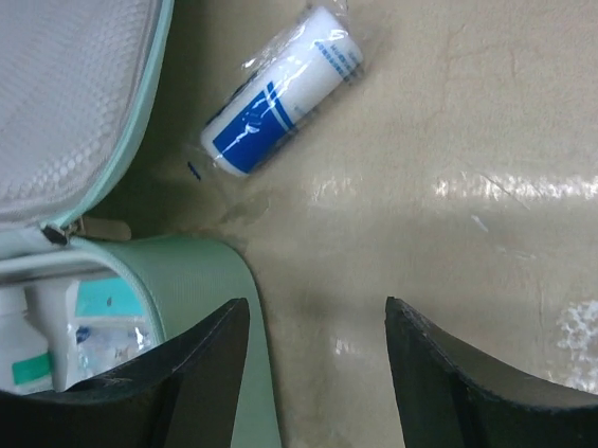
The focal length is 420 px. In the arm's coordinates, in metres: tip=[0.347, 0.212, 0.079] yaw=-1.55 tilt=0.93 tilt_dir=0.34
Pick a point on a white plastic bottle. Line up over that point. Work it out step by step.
White plastic bottle: pixel (10, 352)
Where the gripper would land: (364, 294)
Error right in the picture ≈ -0.207 m
Error up in the picture ≈ -0.039 m
Picture right, in the arm's axes = (cos(yaw), sin(yaw)) = (cos(-1.55), sin(-1.55)) = (0.021, -1.000)
Picture up, in the arm's axes = (-sin(yaw), cos(yaw)) = (1.000, 0.021)
Move = error right * picture right + error up * picture up = -0.207 * (0.021, -1.000) + (-0.039) * (1.000, 0.021) = (-0.043, 0.206) m
Goal = tip + move = (0.347, 0.212) + (-0.043, 0.206) = (0.304, 0.418) m
Distance to move = sqrt((-0.043)^2 + 0.206^2) = 0.210 m
Lined up before the move (within 0.02 m)? 0.210 >= 0.02, so no
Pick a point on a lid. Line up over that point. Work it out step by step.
Lid: pixel (5, 300)
Where the gripper would land: (364, 294)
Error right in the picture ≈ -0.217 m
Error up in the picture ≈ -0.008 m
Picture right, in the arm's axes = (cos(yaw), sin(yaw)) = (cos(-1.55), sin(-1.55)) = (0.021, -1.000)
Picture up, in the arm's axes = (-sin(yaw), cos(yaw)) = (1.000, 0.021)
Move = error right * picture right + error up * picture up = -0.217 * (0.021, -1.000) + (-0.008) * (1.000, 0.021) = (-0.013, 0.217) m
Goal = tip + move = (0.347, 0.212) + (-0.013, 0.217) = (0.334, 0.429) m
Distance to move = sqrt((-0.013)^2 + 0.217^2) = 0.217 m
Lined up before the move (within 0.02 m)? 0.217 >= 0.02, so no
